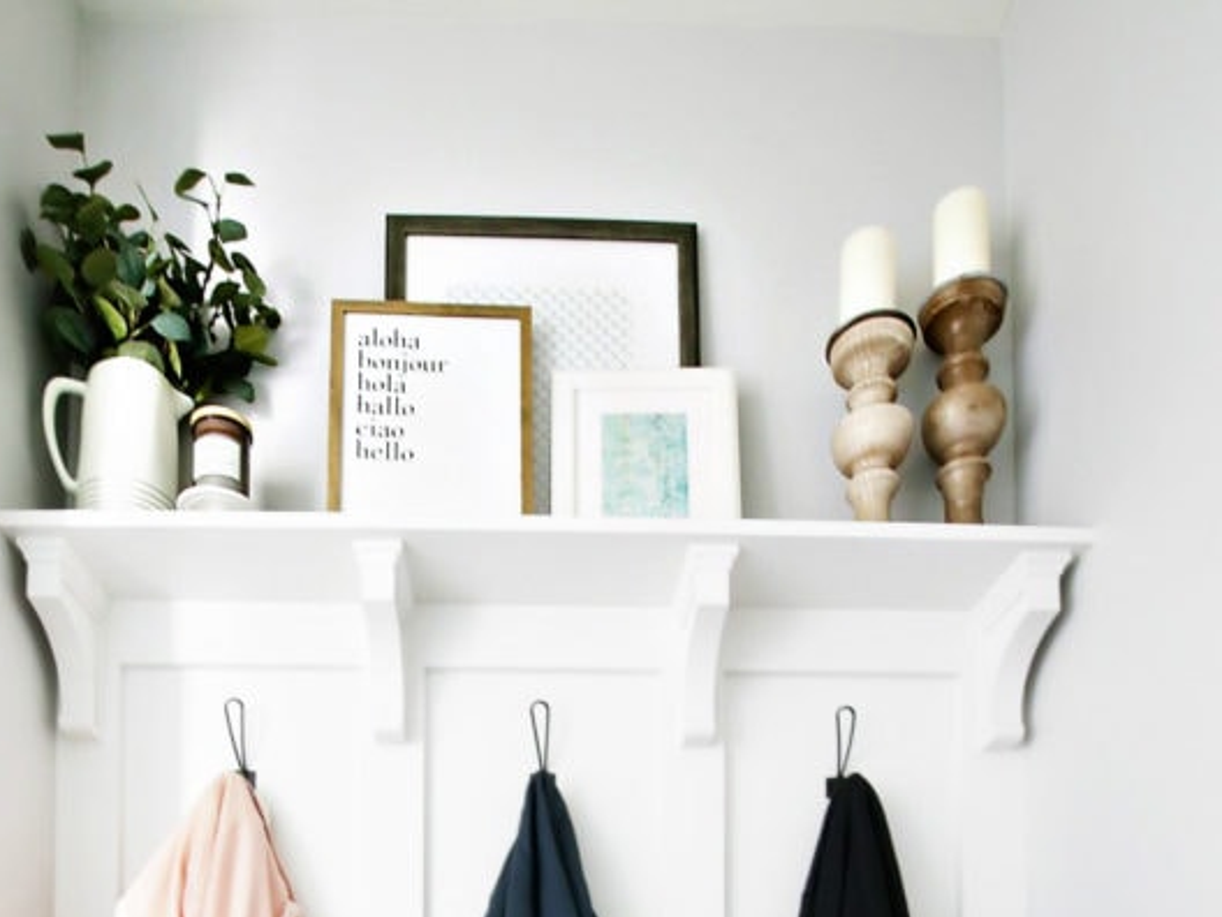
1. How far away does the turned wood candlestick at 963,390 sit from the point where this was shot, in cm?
approx. 173.3 centimeters
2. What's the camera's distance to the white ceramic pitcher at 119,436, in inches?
approx. 65.7 inches
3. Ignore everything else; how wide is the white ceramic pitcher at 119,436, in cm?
approx. 19.0 centimeters
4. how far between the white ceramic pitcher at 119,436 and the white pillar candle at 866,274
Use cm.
approx. 98.0 centimeters
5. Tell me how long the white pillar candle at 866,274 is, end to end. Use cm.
approx. 11.8 centimeters
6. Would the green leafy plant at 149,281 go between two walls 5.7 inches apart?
no
